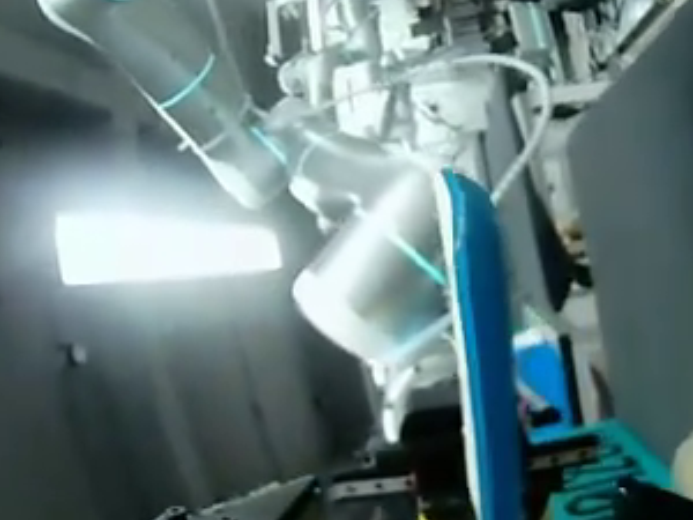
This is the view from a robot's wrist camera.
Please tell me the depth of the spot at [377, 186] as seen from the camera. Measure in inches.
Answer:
16.4 in
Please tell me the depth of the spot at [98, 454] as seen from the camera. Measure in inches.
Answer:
96.3 in
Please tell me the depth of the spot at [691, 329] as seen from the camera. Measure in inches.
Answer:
12.6 in
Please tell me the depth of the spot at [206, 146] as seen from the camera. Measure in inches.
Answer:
24.8 in
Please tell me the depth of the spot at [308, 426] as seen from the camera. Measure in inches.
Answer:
198.3 in
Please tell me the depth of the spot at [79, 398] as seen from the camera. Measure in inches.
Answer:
95.8 in
